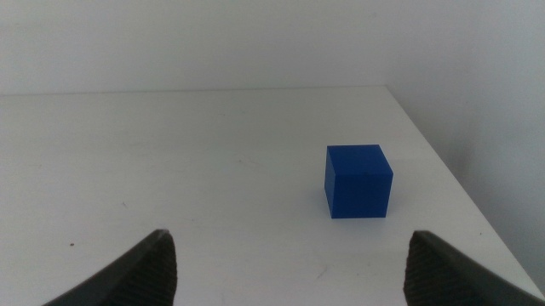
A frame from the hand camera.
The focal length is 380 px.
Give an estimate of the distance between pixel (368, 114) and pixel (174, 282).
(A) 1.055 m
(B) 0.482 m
B
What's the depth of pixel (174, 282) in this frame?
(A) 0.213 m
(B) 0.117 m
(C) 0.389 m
B
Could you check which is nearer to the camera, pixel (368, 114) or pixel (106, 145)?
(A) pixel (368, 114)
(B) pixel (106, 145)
B
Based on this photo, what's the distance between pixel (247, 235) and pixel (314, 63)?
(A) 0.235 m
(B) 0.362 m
B
